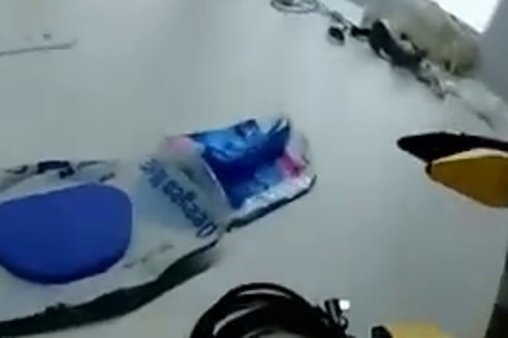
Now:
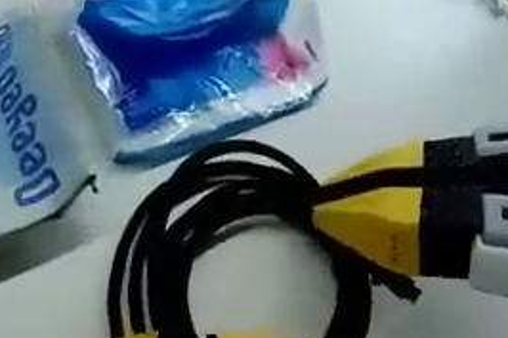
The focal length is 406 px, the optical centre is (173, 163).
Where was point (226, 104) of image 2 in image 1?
[268, 193]
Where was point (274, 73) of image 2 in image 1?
[288, 174]
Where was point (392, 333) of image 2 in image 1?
[382, 294]
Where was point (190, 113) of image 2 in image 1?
[253, 199]
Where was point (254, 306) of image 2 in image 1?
[306, 282]
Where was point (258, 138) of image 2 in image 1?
[288, 209]
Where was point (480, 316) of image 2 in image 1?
[441, 287]
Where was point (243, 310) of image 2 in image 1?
[302, 284]
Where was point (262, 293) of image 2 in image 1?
[308, 276]
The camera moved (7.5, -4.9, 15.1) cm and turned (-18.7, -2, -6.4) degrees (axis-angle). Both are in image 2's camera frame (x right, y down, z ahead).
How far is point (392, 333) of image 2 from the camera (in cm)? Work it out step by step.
Same point in image 1: (382, 294)
Lens distortion: too large to triangulate
Depth by eye ~ 15.5 cm
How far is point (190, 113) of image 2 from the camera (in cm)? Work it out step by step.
Same point in image 1: (253, 199)
Lens distortion: small
With the camera's turn undone = (253, 199) rotated by (18.7, 2, 6.4) degrees = (273, 75)
Parallax in x = 273 - 190 = 83 px
Pixels from centre = 273 - 173 = 100 px
Depth = (focal length * move right - pixels from centre * move ahead) / parallax = (406 * 7.5 - 100 * 15.1) / 83 = (3045 - 1510) / 83 = 1535 / 83 = 18.5 cm
